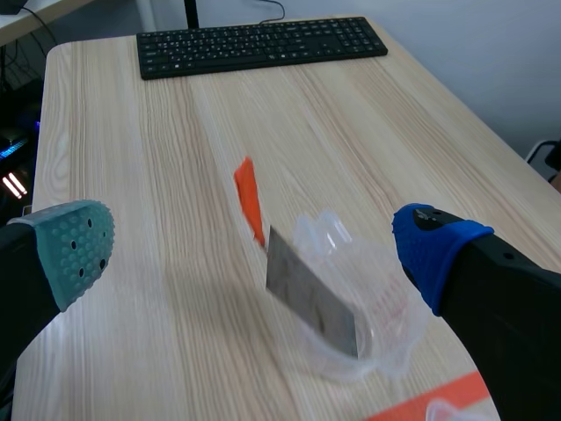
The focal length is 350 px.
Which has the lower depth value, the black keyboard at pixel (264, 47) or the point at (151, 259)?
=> point at (151, 259)
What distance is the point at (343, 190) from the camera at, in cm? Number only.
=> 41.5
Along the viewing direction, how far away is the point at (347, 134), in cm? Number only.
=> 47.8
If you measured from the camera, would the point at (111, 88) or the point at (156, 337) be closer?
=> point at (156, 337)
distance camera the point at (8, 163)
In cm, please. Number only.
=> 75.7
